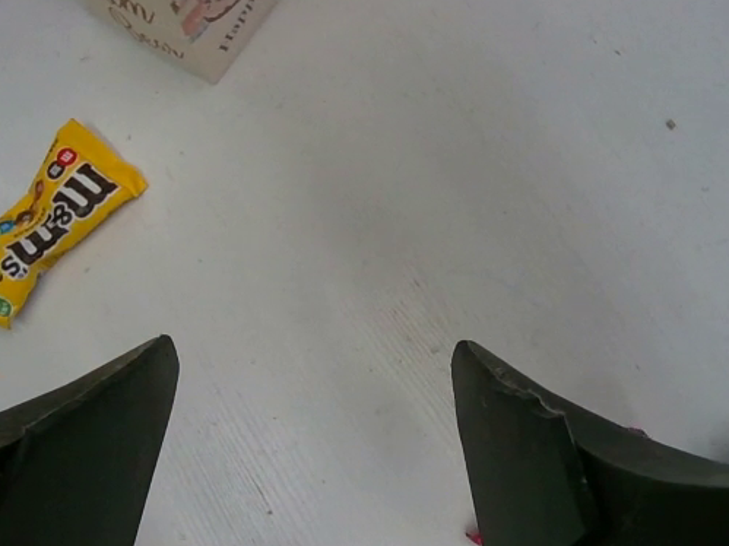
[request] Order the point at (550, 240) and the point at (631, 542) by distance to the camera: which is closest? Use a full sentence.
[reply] Between the point at (550, 240) and the point at (631, 542), the one that comes first in depth is the point at (631, 542).
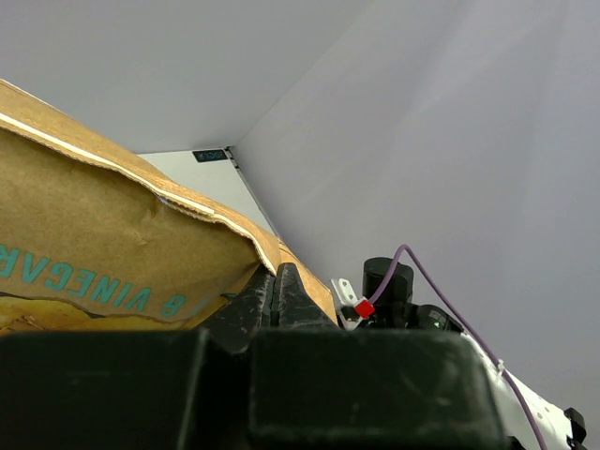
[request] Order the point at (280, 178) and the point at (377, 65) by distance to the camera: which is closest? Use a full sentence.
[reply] Between the point at (280, 178) and the point at (377, 65), the one that comes first in depth is the point at (377, 65).
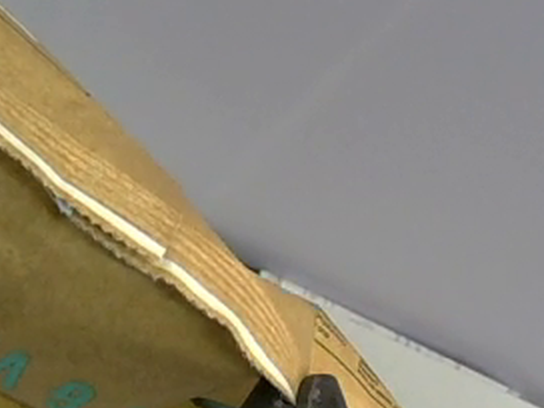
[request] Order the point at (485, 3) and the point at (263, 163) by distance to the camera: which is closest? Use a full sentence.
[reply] Between the point at (485, 3) and the point at (263, 163), the one that comes first in depth is the point at (485, 3).
